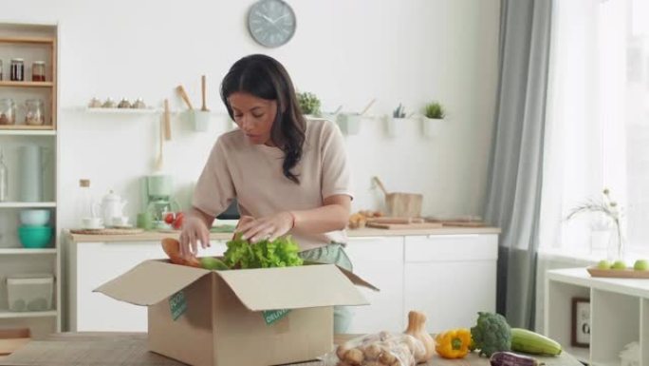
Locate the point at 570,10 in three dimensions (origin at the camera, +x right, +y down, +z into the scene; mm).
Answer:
(1264, -882, 4660)

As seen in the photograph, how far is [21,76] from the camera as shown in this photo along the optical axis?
4582mm

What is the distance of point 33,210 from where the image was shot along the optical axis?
4582 mm

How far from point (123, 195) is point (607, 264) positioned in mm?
2494

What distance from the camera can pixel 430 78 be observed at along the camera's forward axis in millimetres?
5371

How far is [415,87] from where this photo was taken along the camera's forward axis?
5348 millimetres

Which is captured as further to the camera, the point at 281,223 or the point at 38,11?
the point at 38,11

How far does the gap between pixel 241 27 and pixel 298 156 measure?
2950mm

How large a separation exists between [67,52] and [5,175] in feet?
2.34

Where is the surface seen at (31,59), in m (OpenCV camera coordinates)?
(-1.52, -0.64, 4.71)

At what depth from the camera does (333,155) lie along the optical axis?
2.23 m

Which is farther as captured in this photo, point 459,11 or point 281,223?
point 459,11

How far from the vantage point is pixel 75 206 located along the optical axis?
188 inches

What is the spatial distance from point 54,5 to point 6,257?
1.33m

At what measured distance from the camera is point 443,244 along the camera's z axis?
15.7 feet

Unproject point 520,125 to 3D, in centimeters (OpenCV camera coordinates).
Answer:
(108, -31, 500)

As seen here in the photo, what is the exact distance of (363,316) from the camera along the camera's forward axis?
465 cm

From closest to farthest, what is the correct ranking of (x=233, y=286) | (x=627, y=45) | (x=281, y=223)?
1. (x=233, y=286)
2. (x=281, y=223)
3. (x=627, y=45)

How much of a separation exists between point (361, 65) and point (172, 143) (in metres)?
1.18

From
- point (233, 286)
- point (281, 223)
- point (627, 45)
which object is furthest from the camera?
point (627, 45)

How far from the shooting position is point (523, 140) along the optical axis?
4855 millimetres

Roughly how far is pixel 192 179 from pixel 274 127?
2802mm
